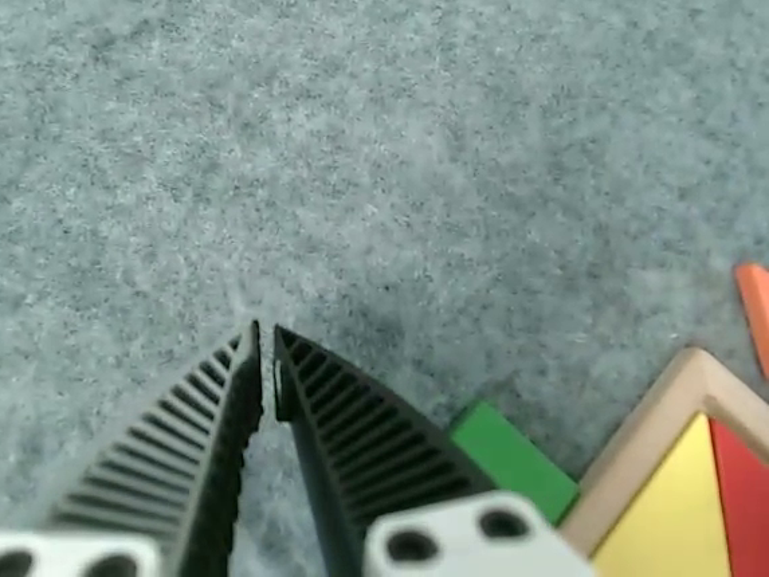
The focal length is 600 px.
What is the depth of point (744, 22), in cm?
21.5
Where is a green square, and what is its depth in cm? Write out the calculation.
Position in the image: (514, 460)
Opposite edges: (460, 413), (565, 511)
Size in the image = √((565 - 460)² + (511 - 413)²) = 144 px
Real size ≈ 3.7 cm
Distance from the camera = focal length · real size / size in the image = 600 · 3.7 / 144 = 15.4 cm
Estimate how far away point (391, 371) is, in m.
0.17
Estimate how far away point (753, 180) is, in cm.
19.9
